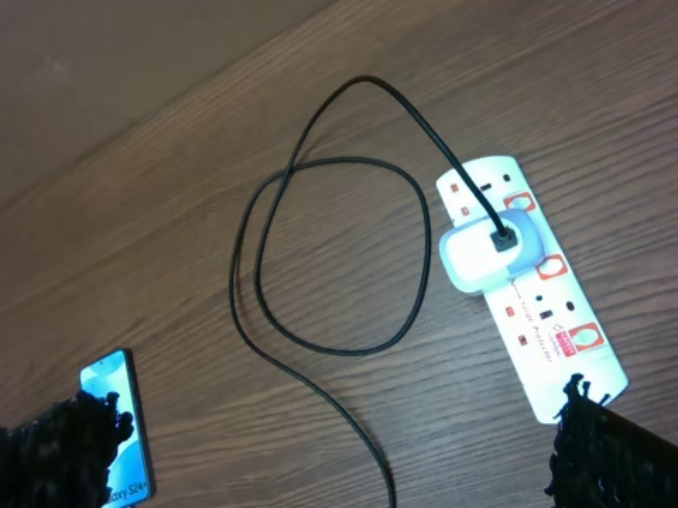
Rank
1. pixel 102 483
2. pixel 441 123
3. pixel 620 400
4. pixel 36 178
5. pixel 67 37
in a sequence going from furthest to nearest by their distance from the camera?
1. pixel 36 178
2. pixel 67 37
3. pixel 441 123
4. pixel 620 400
5. pixel 102 483

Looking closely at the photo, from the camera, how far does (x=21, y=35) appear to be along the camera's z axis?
45.1 cm

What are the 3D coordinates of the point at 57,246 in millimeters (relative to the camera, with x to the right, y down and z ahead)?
(-373, -10, 604)

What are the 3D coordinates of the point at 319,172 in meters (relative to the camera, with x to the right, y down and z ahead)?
(-0.019, -0.082, 0.463)

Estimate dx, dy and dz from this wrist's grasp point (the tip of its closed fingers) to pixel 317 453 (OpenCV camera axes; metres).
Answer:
(-0.019, 0.141, 0.307)

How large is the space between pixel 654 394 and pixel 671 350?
0.107ft

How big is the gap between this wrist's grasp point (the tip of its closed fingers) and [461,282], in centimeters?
25.5

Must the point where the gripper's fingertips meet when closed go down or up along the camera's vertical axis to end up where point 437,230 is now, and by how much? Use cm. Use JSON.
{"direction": "up", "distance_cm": 5.5}

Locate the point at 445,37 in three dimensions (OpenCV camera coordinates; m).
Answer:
(0.103, -0.209, 0.438)

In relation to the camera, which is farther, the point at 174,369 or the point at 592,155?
the point at 174,369

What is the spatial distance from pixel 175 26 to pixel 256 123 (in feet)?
0.425

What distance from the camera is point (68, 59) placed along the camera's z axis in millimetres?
488

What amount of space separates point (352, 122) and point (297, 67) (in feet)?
0.344

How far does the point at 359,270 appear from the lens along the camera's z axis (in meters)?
0.423

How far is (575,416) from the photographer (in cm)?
8.9

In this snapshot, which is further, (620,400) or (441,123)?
(441,123)

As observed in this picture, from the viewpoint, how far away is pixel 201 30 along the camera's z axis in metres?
0.497

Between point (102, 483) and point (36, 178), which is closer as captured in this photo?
point (102, 483)

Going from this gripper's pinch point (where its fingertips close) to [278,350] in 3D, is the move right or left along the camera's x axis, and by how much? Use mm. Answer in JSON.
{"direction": "left", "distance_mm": 57}

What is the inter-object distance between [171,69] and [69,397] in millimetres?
403

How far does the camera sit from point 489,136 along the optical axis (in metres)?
0.399

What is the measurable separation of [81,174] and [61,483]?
0.633 metres

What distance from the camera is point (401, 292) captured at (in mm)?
402

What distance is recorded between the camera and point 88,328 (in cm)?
54.9

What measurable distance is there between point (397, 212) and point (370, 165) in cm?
5.6

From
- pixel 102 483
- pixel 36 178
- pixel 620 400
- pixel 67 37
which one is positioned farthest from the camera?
pixel 36 178

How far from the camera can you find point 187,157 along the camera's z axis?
1.779 ft
